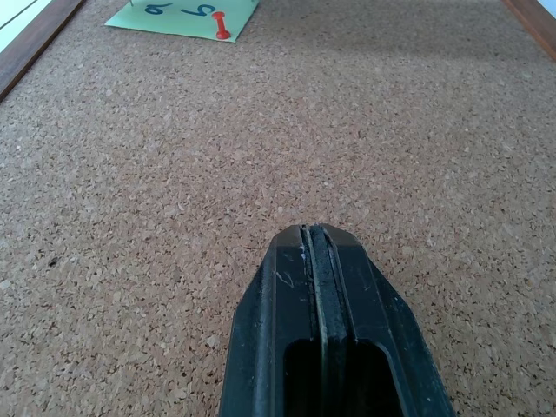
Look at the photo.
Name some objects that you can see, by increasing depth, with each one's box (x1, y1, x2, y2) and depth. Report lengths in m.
- red push pin: [212, 11, 231, 40], 0.183 m
- green paper note: [106, 0, 259, 42], 0.197 m

